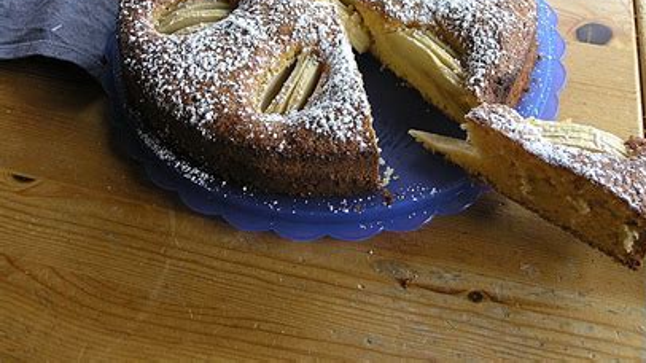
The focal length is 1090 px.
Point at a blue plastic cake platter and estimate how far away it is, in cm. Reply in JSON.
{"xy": [398, 160], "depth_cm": 64.9}
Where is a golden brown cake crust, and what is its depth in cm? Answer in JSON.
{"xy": [291, 21], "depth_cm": 67.2}
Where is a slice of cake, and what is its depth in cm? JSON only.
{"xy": [567, 175], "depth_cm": 59.3}
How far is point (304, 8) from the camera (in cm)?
68.3
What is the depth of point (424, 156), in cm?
65.0
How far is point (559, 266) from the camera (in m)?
0.605
